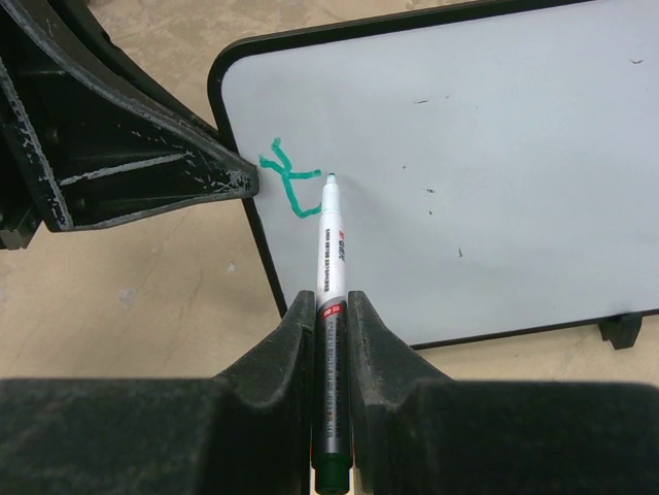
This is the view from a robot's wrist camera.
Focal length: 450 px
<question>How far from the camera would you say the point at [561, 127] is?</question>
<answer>~0.204 m</answer>
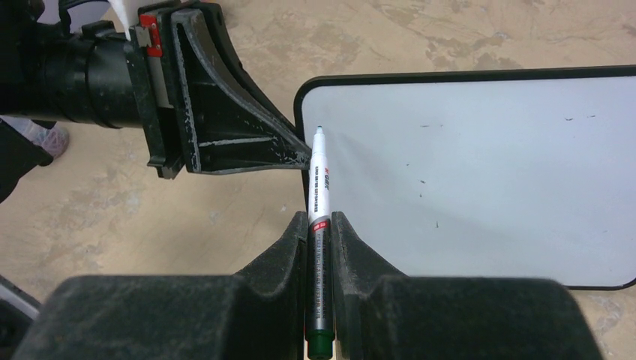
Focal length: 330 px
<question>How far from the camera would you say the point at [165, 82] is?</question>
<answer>~0.179 m</answer>
